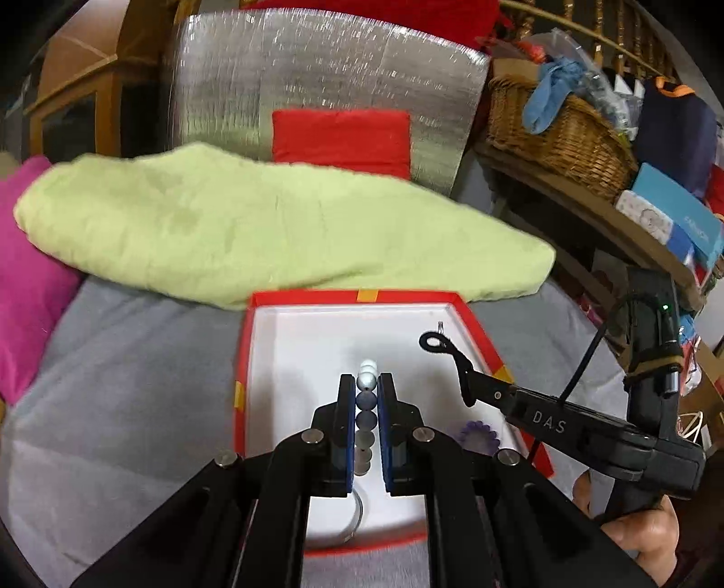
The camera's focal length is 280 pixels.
Figure out the depth difference between the point at (317, 108) and the closer point at (419, 445)
1) 583 millimetres
2) 1235 millimetres
1)
Need depth of the point at (352, 326) from the camera.
1) 152 millimetres
2) 319 millimetres
3) 73 millimetres
2)
At what distance from the camera does the point at (396, 417) appear?
1) 88 millimetres
2) 54 millimetres
3) 144 millimetres
4) 33 millimetres
1)
Is the point at (183, 125) nearer the camera than the point at (572, 341) is?
1) Yes
2) No
2)
How much distance lies between the point at (572, 341) and the point at (352, 326), point to point?
1) 200 millimetres
2) 399 millimetres
3) 50 millimetres
4) 100 millimetres
2)
